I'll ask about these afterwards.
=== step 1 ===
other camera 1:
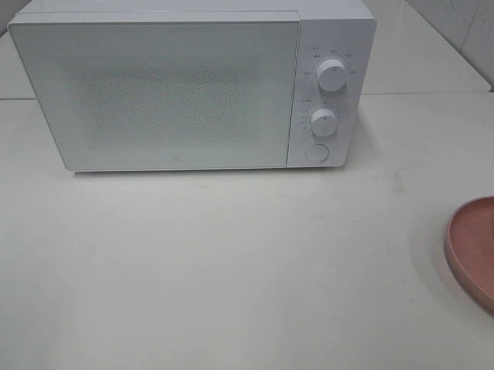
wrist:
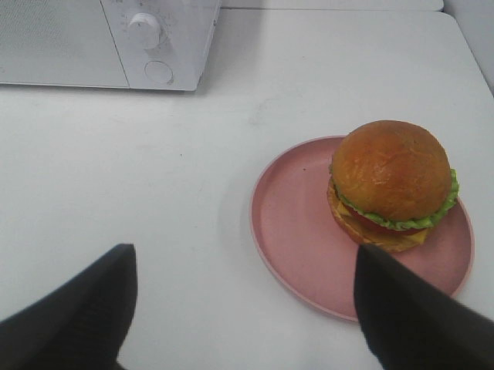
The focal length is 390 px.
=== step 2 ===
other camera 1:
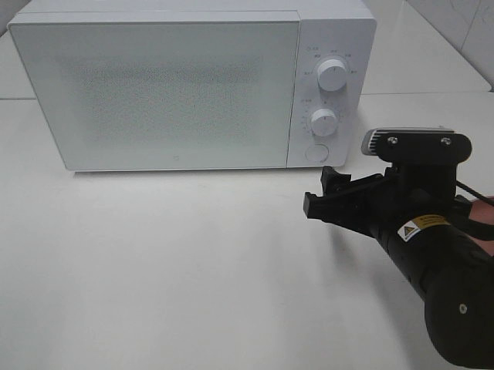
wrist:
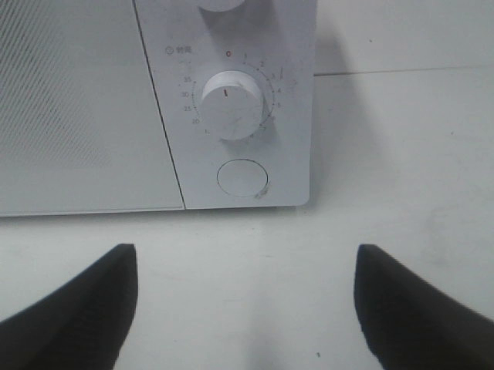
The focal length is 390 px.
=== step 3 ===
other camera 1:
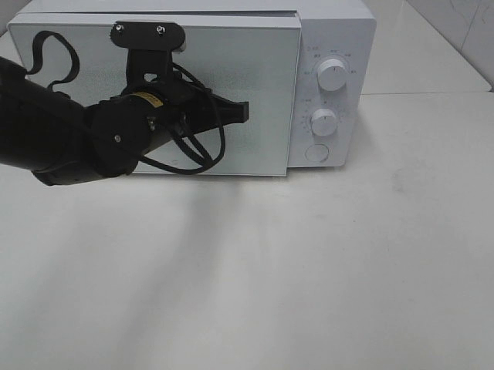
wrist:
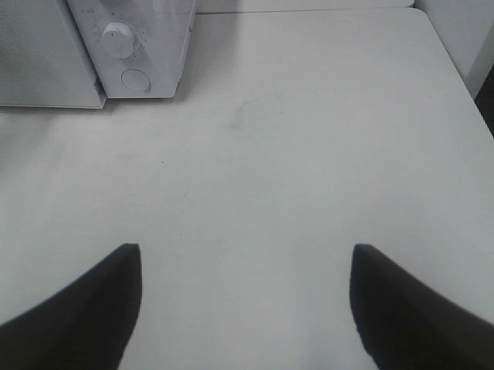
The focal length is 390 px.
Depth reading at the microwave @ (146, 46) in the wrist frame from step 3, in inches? 18.0 in
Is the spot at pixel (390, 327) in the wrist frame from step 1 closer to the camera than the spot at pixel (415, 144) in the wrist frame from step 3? Yes
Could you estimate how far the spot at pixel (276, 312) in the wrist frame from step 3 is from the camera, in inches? 13.6 in
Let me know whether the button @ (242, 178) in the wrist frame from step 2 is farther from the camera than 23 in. No
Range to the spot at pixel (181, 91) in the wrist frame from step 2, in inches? 9.0 in
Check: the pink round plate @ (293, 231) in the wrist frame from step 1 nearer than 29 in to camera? Yes
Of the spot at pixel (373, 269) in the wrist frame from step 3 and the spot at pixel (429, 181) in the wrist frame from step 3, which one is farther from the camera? The spot at pixel (429, 181) in the wrist frame from step 3
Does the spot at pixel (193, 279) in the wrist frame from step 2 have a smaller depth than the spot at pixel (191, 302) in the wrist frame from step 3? Yes
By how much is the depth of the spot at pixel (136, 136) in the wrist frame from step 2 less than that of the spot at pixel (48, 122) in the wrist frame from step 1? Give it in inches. 10.2 in
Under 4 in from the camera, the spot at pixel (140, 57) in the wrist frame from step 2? No
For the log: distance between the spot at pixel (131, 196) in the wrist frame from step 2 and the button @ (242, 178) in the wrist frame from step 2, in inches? 3.3 in
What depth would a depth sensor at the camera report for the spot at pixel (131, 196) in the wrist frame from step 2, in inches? 11.2 in
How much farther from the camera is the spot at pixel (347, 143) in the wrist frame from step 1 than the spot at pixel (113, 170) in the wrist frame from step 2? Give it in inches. 3.8 in
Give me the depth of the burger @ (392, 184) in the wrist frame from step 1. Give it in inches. 12.9 in
